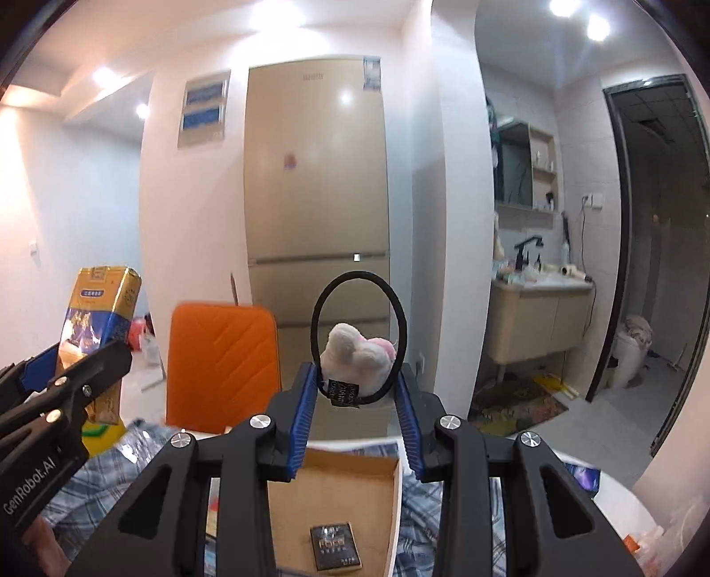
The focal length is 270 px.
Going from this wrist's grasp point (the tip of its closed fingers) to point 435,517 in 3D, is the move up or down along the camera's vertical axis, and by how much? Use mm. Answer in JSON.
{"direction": "down", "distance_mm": 219}

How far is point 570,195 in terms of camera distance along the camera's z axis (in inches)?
53.97

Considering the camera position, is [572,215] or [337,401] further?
[572,215]

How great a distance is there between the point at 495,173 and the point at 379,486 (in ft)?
5.410

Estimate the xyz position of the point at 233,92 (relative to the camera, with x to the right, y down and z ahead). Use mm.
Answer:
(-703, -1198, 1122)

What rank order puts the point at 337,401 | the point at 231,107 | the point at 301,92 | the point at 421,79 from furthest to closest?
the point at 231,107 → the point at 421,79 → the point at 301,92 → the point at 337,401

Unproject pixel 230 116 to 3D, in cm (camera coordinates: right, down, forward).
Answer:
(-70.4, -103.8, 116.7)

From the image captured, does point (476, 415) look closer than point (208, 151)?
No

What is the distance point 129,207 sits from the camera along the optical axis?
220.2 centimetres

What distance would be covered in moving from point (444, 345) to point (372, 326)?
0.380 m

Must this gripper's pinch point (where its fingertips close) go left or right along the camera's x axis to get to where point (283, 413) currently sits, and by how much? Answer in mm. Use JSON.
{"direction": "left", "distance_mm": 24}

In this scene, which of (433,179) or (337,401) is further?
(433,179)

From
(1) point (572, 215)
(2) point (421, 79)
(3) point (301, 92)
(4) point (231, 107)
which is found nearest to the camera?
(3) point (301, 92)

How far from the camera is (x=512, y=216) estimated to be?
1456 millimetres

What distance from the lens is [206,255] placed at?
137.4 cm

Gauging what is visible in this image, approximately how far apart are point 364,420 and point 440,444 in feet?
3.918

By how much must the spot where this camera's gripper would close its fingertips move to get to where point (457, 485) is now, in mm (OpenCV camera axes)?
(23, 7, -80)

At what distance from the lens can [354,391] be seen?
113 mm

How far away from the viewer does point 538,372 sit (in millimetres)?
1743

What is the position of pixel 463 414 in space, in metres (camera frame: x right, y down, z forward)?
(0.587, 0.621, 1.300)

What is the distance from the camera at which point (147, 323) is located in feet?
7.270

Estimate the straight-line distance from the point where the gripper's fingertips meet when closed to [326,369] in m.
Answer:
0.021

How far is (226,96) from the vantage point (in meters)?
1.122

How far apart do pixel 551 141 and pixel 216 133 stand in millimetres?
2184

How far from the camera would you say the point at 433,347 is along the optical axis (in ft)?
4.032

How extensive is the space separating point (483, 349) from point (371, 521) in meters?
1.247

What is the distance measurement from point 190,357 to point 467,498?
0.717 meters
